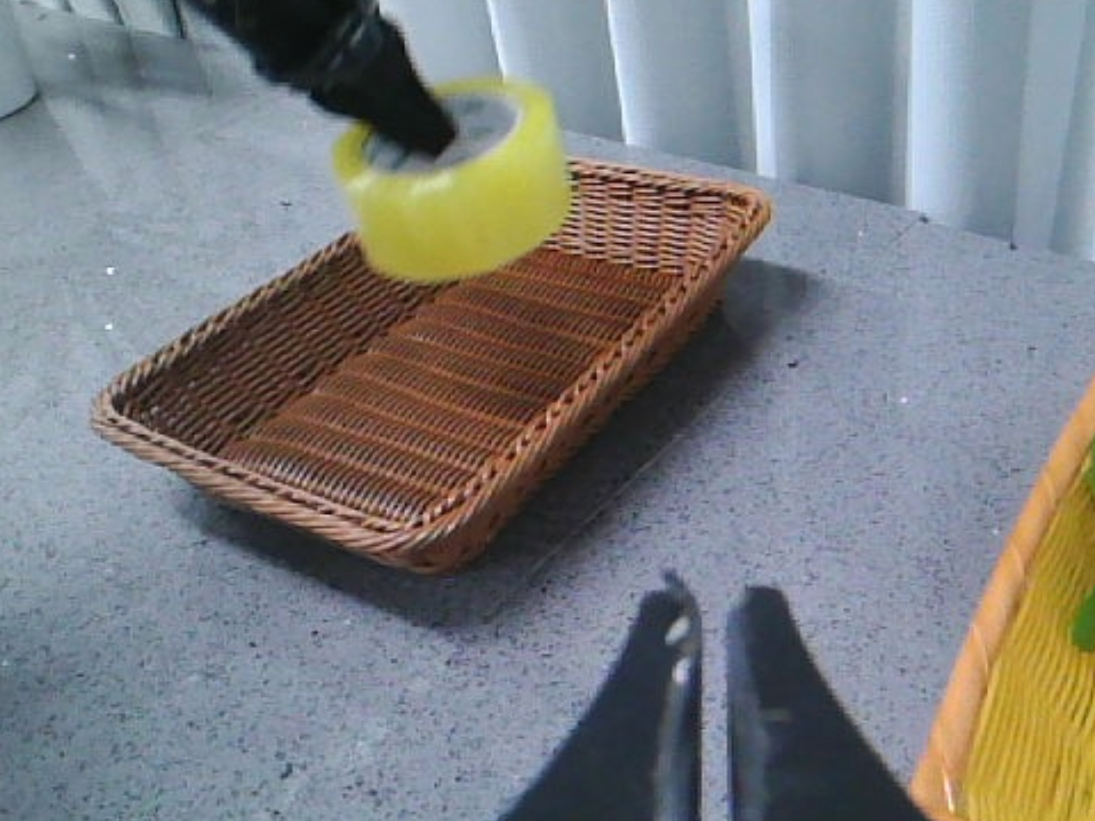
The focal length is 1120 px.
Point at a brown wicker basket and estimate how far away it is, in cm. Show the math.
Pixel: (353, 405)
Edge pixels: (233, 504), (748, 188)
Span in pixels = √((748 − 233)² + (504 − 188)²) = 604 px
Physical span ≈ 34.1 cm
Distance = focal length × physical span / span in pixels = 1120 × 34.1 / 604 = 63.2 cm
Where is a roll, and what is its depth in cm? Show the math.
Pixel: (444, 218)
Edge pixels: (358, 216), (560, 144)
Span in pixels = √((560 − 358)² + (216 − 144)²) = 214 px
Physical span ≈ 10.4 cm
Distance = focal length × physical span / span in pixels = 1120 × 10.4 / 214 = 54.4 cm
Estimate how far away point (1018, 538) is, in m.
0.427
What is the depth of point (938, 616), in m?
0.489
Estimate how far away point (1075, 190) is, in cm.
72.4
